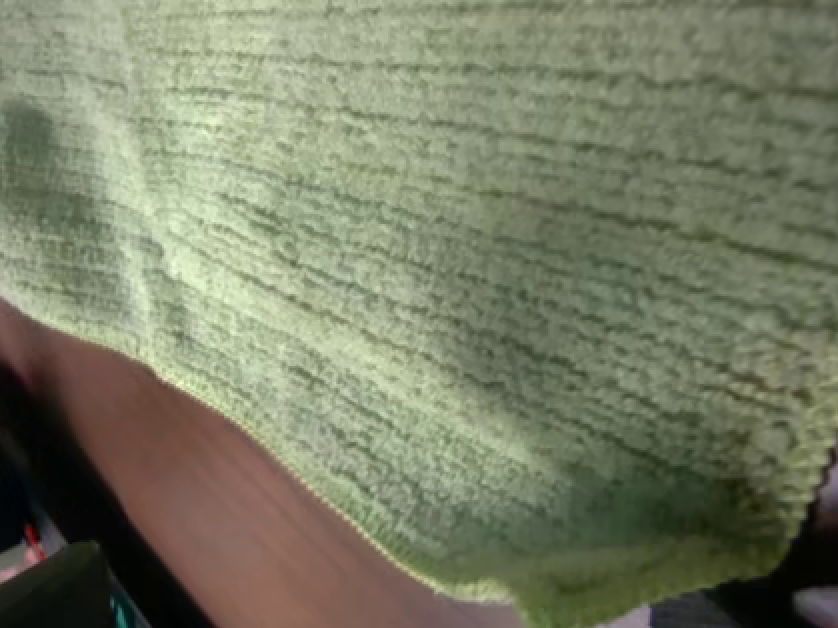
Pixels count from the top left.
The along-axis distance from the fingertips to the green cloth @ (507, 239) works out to 0.019 m.
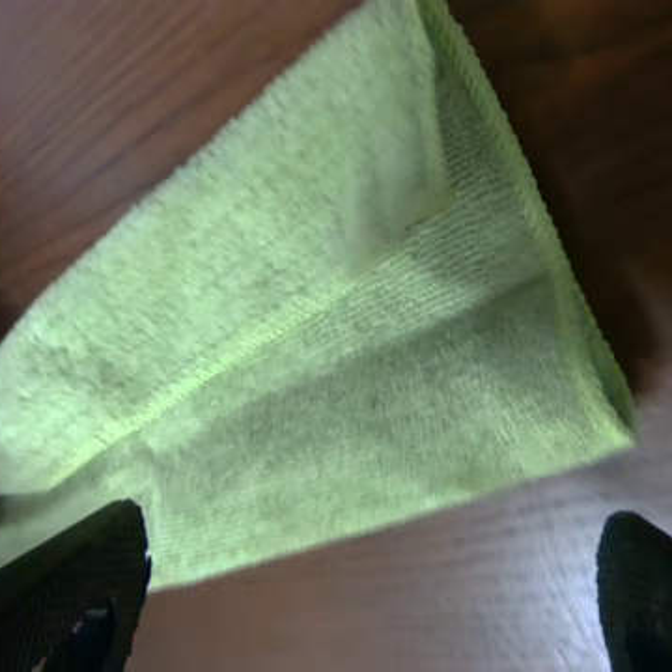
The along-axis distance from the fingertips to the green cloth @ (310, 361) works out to 0.078 m.
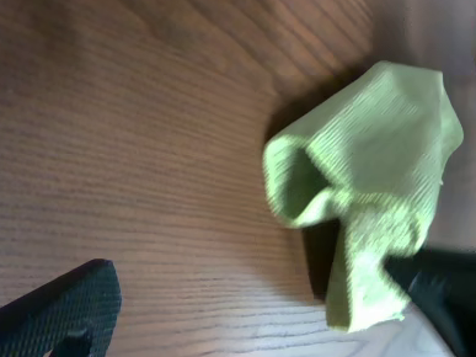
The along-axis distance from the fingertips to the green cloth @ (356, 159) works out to 0.124 m.
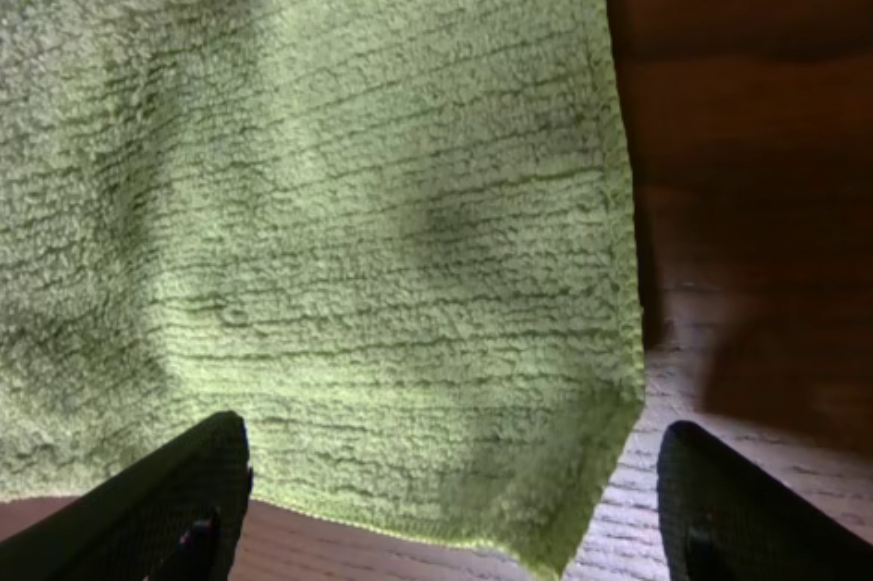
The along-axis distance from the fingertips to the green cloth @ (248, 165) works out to 0.053 m.
